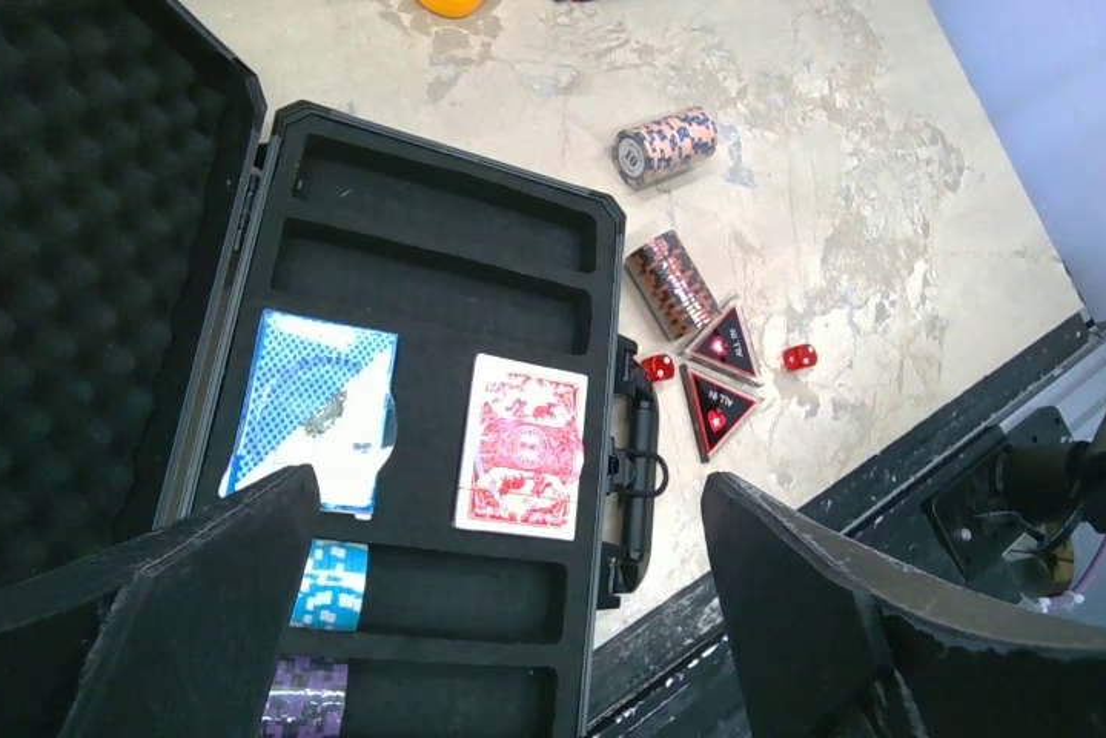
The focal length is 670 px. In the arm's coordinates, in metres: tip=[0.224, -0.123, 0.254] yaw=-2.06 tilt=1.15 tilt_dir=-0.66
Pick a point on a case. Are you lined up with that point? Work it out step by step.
Case: at (100, 229)
Going straight down, the gripper lands at: (385, 523)
Error right in the image: about -0.132 m
Error up in the image: about 0.117 m
Image right, in the arm's axes = (cos(yaw), sin(yaw)) = (cos(-2.06), sin(-2.06)) = (-0.470, -0.883)
Image up, in the arm's axes = (-sin(yaw), cos(yaw)) = (0.883, -0.470)
Move = error right * image right + error up * image up = -0.132 * (-0.470, -0.883) + 0.117 * (0.883, -0.470) = (0.165, 0.062) m
New position = tip + move = (0.224, -0.123) + (0.165, 0.062) = (0.389, -0.061) m
Length of the move = sqrt(0.165^2 + 0.062^2) = 0.176 m
Lined up (within 0.02 m)? 0.176 >= 0.02, so no
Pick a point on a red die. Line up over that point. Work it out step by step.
Red die: at (802, 357)
Going straight down, the gripper lands at: (385, 523)
Error right in the image: about 0.306 m
Error up in the image: about 0.129 m
Image right, in the arm's axes = (cos(yaw), sin(yaw)) = (cos(-2.06), sin(-2.06)) = (-0.470, -0.883)
Image up, in the arm's axes = (-sin(yaw), cos(yaw)) = (0.883, -0.470)
Move = error right * image right + error up * image up = 0.306 * (-0.470, -0.883) + 0.129 * (0.883, -0.470) = (-0.030, -0.331) m
New position = tip + move = (0.224, -0.123) + (-0.030, -0.331) = (0.194, -0.454) m
Length of the move = sqrt((-0.030)^2 + (-0.331)^2) = 0.332 m
Lined up already (within 0.02 m)? 0.332 >= 0.02, so no
